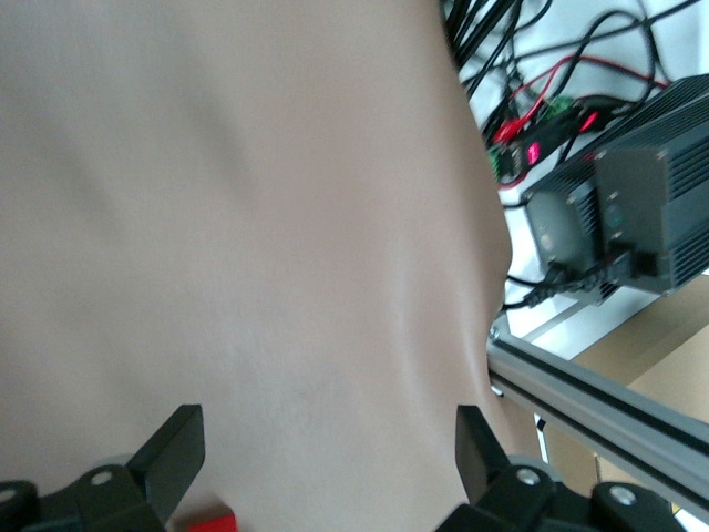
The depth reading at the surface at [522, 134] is 40 cm.
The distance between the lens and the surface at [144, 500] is 9 cm.
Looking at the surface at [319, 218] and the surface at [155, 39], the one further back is the surface at [319, 218].
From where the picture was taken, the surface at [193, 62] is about 25 cm away.
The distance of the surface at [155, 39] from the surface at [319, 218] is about 15 cm.
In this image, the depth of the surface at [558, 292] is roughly 43 cm.
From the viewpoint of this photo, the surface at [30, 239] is 24 cm away.
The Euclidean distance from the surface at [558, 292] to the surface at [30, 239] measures 43 cm.
